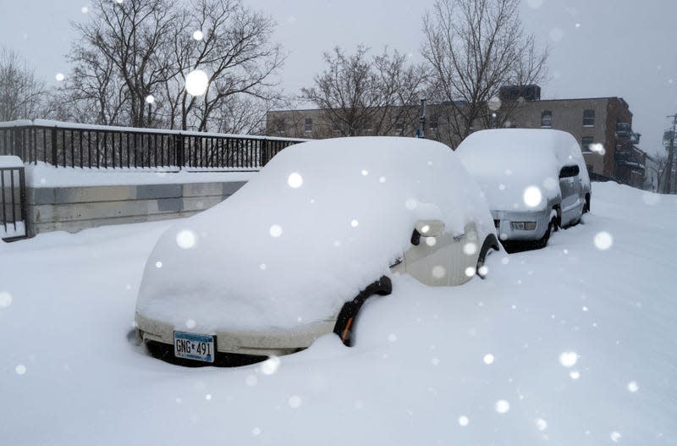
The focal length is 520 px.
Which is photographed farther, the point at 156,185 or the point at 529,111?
the point at 529,111

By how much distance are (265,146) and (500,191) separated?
7123mm

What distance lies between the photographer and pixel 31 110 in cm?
3406

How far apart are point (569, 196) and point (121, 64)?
24.0 metres

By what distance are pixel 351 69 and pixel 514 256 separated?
24.2 meters

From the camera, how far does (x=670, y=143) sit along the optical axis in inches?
2120

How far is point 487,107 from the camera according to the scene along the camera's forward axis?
2322 centimetres

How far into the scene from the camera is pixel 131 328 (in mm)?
4180

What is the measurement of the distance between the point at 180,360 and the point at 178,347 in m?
0.12

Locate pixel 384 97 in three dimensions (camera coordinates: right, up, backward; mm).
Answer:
(2543, 6905, -28875)

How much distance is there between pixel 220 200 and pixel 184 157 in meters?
1.14

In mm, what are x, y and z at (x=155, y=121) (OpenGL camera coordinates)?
(-9887, 5480, -28266)

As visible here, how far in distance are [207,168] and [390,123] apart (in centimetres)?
2137

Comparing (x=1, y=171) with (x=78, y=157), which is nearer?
(x=1, y=171)

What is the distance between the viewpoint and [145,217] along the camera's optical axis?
29.8 ft

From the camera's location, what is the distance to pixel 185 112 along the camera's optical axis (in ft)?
94.1

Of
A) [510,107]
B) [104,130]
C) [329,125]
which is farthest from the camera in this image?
[329,125]

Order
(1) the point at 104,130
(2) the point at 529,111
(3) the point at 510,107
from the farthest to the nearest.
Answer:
(2) the point at 529,111, (3) the point at 510,107, (1) the point at 104,130

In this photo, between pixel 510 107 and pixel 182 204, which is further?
pixel 510 107

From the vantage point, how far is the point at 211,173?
10891 millimetres

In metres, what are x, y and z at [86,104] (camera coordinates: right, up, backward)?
(-13.26, 6.24, -27.59)

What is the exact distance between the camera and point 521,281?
16.1 feet

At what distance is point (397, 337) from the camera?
10.7ft
